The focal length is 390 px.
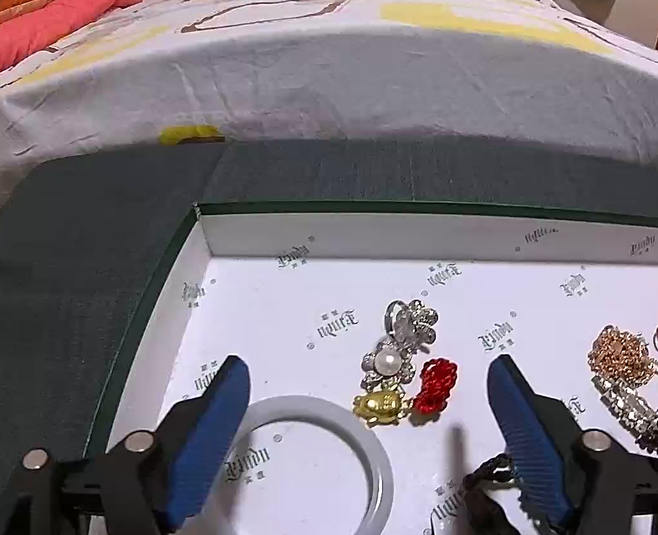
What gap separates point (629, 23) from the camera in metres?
1.196

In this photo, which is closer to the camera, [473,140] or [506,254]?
[506,254]

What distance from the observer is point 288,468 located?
131 millimetres

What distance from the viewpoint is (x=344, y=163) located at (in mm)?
310

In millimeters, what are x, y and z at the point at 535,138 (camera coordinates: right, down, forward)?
(195, -124, 325)

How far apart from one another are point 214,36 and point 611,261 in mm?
416

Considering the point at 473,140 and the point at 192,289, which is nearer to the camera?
the point at 192,289

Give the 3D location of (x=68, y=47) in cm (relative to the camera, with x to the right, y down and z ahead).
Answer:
(-56.7, -45.3, 59.8)

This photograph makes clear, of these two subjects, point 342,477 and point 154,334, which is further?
point 154,334

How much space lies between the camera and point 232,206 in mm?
190

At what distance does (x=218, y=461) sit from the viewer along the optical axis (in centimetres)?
9.0

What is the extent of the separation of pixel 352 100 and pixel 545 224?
230 millimetres

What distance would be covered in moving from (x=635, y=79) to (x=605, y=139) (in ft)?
0.253

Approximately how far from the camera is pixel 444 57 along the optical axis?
30.9cm

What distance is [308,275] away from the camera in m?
0.196

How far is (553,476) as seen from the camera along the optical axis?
0.204ft

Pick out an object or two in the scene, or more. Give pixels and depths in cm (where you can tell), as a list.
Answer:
- pearl brooch [400, 342]: 16.5 cm
- white box [256, 240]: 19.9 cm
- dark-cloth bench [20, 284]

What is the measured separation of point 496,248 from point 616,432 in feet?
0.356
